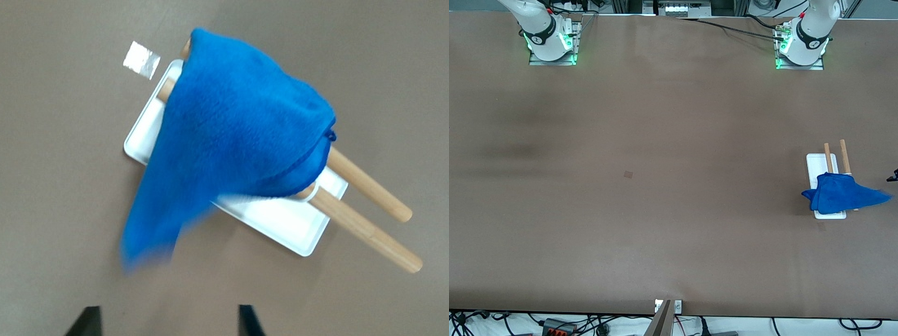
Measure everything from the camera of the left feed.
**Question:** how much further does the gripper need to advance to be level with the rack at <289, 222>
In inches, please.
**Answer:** 7.4 in

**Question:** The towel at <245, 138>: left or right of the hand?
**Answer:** right

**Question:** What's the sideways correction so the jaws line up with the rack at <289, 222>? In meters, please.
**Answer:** 0.121 m right

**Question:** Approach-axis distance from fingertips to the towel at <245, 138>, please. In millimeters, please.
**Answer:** 27 mm

